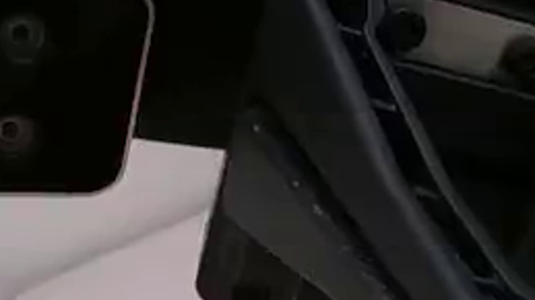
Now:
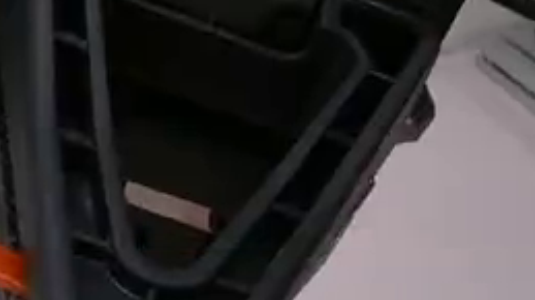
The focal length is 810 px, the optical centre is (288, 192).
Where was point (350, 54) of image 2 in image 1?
moved
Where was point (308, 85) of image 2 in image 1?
moved
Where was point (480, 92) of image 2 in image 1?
out of view
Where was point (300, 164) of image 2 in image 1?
moved
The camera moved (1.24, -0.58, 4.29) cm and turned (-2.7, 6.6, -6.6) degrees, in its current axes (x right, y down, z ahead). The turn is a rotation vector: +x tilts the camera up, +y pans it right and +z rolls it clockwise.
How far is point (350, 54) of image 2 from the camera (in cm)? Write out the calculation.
Same point in image 1: it moved, so can't triangulate
Estimated depth ~ 11.8 cm
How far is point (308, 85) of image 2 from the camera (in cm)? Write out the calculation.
Same point in image 1: it moved, so can't triangulate
Estimated depth ~ 12.3 cm
